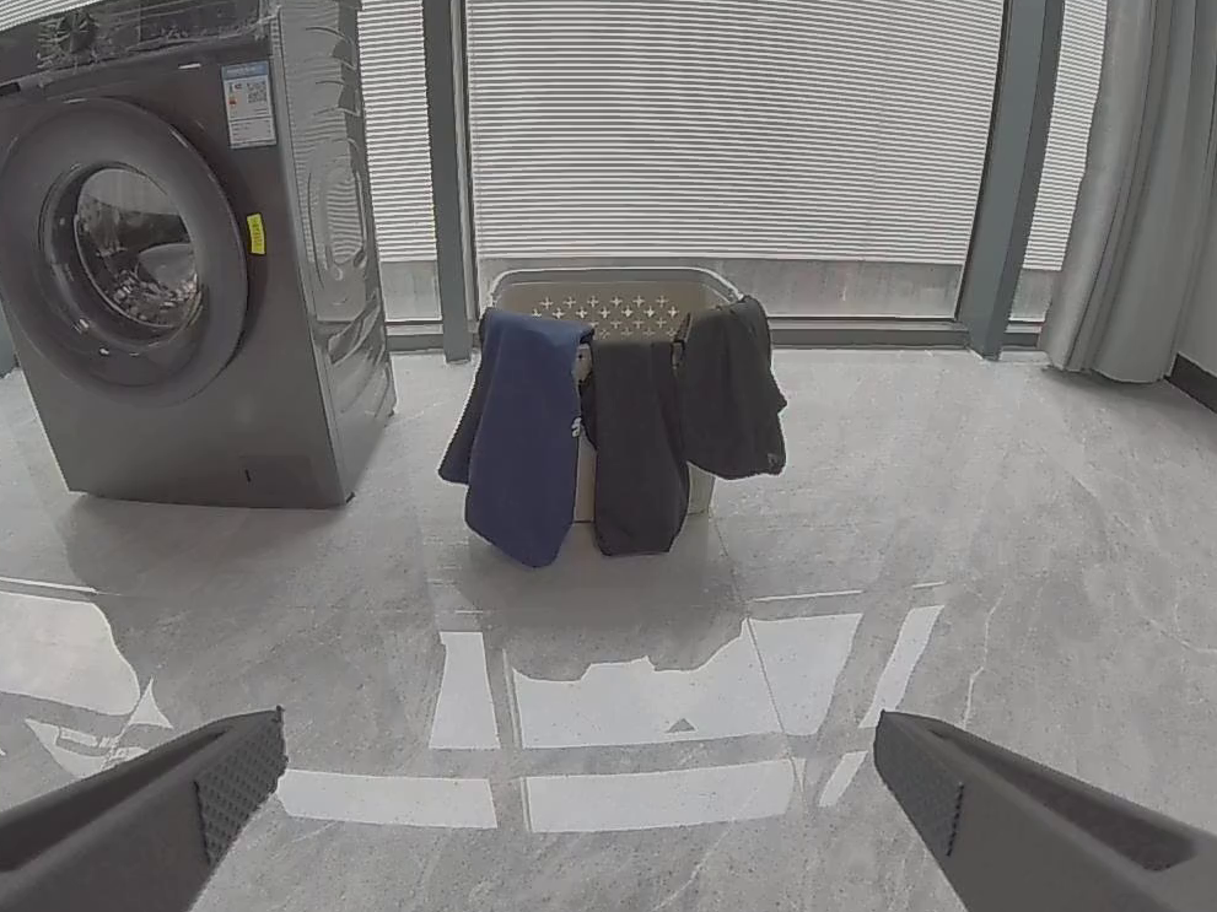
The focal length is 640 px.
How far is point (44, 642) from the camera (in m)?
0.74
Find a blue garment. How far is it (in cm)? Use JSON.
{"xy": [516, 435], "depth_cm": 86.1}
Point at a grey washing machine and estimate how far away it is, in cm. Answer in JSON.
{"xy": [163, 146], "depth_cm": 73.0}
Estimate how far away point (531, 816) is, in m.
0.58
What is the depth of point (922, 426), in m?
1.29
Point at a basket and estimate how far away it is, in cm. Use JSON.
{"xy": [630, 303], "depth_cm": 109.9}
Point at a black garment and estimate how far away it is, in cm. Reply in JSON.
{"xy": [728, 395], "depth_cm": 85.6}
